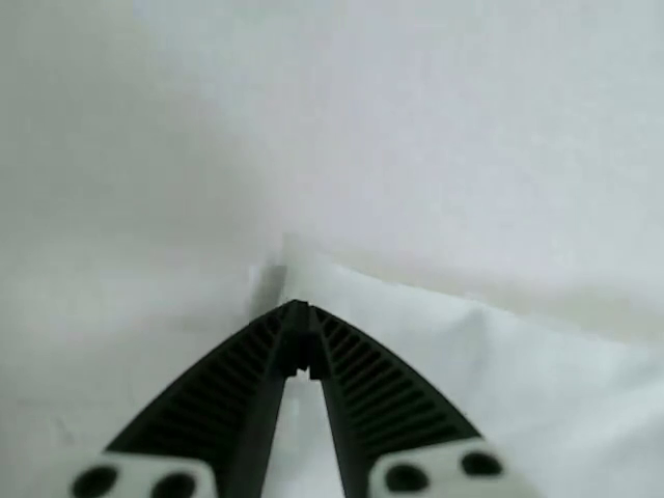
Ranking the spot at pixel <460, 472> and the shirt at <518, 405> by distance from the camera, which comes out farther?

the shirt at <518, 405>

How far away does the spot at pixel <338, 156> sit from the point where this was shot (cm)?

I'd say 15.5 centimeters.

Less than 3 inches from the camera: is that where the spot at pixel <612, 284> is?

No.

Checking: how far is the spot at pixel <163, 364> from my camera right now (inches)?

It's about 6.5 inches away.

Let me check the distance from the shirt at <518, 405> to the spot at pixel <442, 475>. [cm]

Just about 12.4 centimeters.

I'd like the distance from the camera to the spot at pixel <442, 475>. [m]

That's 0.073 meters.

